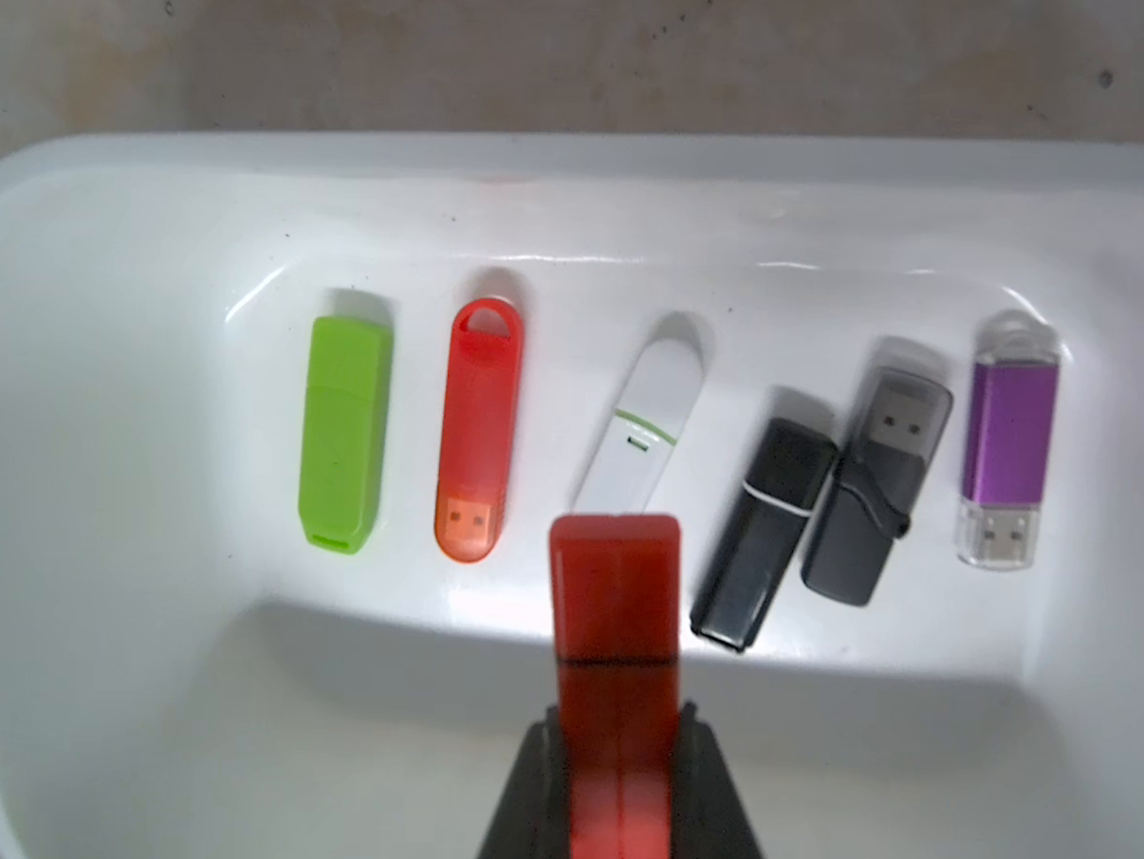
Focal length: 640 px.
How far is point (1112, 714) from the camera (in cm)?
15.7
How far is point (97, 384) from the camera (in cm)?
12.8
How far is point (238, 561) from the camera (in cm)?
16.9
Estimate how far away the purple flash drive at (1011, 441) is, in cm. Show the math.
True size ~ 1.7 cm
Endpoints: (968, 437), (1048, 445)
Size in the image = sqrt((1048 - 968)**2 + (445 - 437)**2) = 80 px
Depth = focal length * true size / size in the image = 640 * 1.7 / 80 = 13.6 cm
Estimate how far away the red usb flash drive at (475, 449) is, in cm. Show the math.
True size ~ 6.2 cm
Endpoints: (465, 562), (490, 298)
Size in the image = sqrt((490 - 465)**2 + (562 - 298)**2) = 265 px
Depth = focal length * true size / size in the image = 640 * 6.2 / 265 = 15.0 cm
